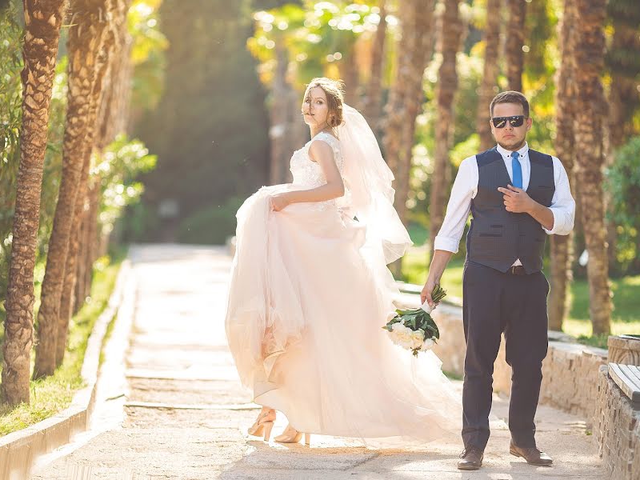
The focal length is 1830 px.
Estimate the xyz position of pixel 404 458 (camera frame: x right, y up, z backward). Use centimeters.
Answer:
(55, -142, -1197)

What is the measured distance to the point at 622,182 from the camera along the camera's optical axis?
29124mm

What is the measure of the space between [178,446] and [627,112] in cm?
2904

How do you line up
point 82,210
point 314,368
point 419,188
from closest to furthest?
point 314,368, point 82,210, point 419,188

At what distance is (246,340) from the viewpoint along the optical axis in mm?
12525

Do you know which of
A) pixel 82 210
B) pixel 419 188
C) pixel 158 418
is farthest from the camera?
pixel 419 188

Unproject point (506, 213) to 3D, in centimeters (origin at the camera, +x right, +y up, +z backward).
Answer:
(112, 16, -1095)

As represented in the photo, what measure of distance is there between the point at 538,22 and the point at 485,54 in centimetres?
1124

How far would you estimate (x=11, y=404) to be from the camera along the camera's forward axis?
47.2 ft

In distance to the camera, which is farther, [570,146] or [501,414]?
[570,146]

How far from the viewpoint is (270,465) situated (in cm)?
1134

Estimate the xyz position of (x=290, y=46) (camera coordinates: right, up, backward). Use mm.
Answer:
(-777, 5001, -47467)

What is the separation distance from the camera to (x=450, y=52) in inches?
1233

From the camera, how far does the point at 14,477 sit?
11.3 meters

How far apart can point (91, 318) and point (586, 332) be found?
791cm

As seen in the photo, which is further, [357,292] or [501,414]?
[501,414]

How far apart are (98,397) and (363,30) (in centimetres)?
2614

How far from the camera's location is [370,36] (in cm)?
4455

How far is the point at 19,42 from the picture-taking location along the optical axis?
16087 mm

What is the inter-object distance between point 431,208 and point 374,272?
64.2 ft

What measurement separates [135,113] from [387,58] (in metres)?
26.7

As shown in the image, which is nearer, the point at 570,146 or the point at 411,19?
the point at 570,146

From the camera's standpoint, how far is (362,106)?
49359 millimetres
